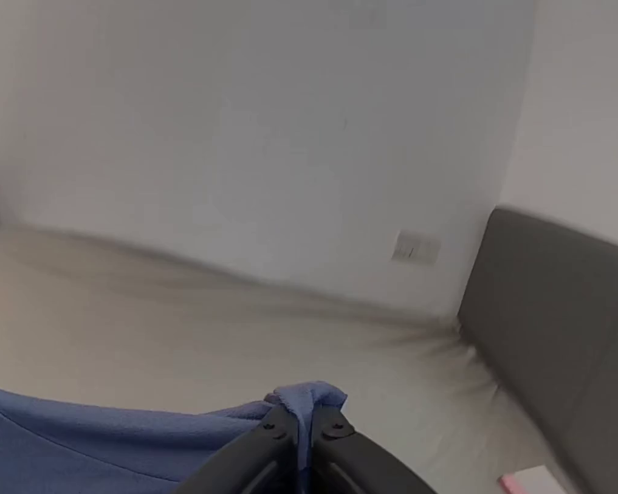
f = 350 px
The spot at pixel (160, 199) has a depth from the camera of 1244 mm.
Depth-wise, of the spot at pixel (437, 319) and the spot at pixel (245, 468), the nearer is the spot at pixel (245, 468).
Seen from the camera, the spot at pixel (250, 294) lies at a depth of 1181 mm.
